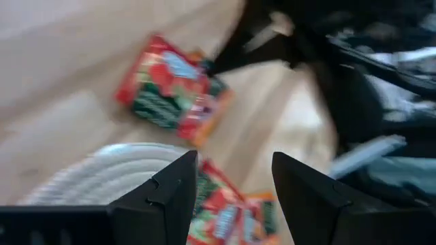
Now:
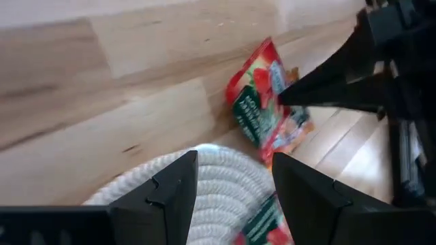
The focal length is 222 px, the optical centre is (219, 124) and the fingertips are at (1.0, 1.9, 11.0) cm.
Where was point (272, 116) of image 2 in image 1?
[183, 99]
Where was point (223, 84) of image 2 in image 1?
[113, 88]
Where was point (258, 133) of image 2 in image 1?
[170, 119]
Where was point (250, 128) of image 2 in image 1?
[159, 118]
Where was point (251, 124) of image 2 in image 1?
[160, 113]
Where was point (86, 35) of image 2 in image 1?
out of view
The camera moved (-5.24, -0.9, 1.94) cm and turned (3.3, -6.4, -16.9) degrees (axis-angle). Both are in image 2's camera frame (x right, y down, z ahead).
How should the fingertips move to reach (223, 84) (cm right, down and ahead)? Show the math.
Match in image 1: (113, 88)
Lens distortion: small
Without the rotation = (113, 88) rotated by (-3.3, 6.4, 16.9) degrees = (155, 78)
Disparity in x = 155 - 223 = -68 px
Pixels from centre = 155 - 219 = -64 px
Depth = (focal length * move right - pixels from centre * move ahead) / disparity = (222 * (-5.24) - (-64) * 1.94) / (-68) = (-1163.28 - (-124.16)) / (-68) = -1039.12 / (-68) = 15.3 cm
Right of the camera = (x - centre x) * depth / focal length = (223 - 219) * 15.3 / 222 = 0.3 cm
Down from the camera = (y - centre y) * depth / focal length = (84 - 124) * 15.3 / 222 = -2.8 cm
From the fingertips = (right, down, depth) - fingertips = (0.3, -2.8, 15.3) - (1.0, 1.9, 11.0) = (-0.7, -4.7, 4.3) cm
Would closing now pinch that exact spot? no
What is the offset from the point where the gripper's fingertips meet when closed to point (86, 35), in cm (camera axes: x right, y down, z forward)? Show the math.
Match in image 1: out of view, so can't triangulate
Estimated depth: about 10.2 cm
Right of the camera = (x - centre x) * depth / focal length = (86 - 219) * 10.2 / 222 = -6.1 cm
Down from the camera = (y - centre y) * depth / focal length = (35 - 124) * 10.2 / 222 = -4.1 cm
From the fingertips = (right, down, depth) - fingertips = (-6.1, -4.1, 10.2) - (1.0, 1.9, 11.0) = (-7.1, -6.0, -0.8) cm
Would closing now pinch that exact spot? no
